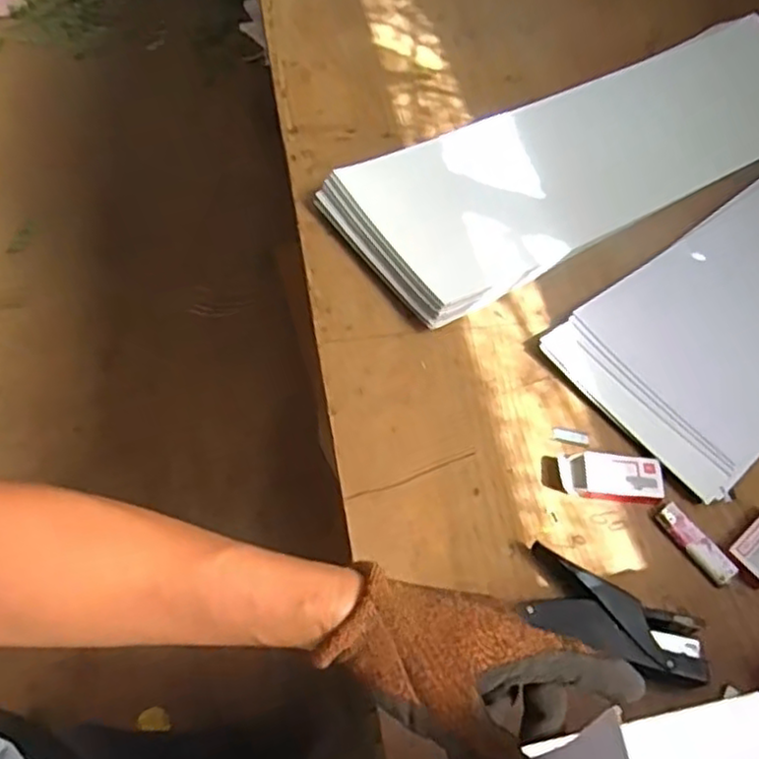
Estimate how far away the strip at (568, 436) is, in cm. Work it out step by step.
Opposite edges: (552, 434), (589, 439)
True size ≈ 3.4 cm
Size in the image = √((589 − 552)² + (439 − 434)²) = 37 px
Focal length ≈ 700 px
Depth = focal length × true size / size in the image = 700 × 3.4 / 37 = 64.3 cm
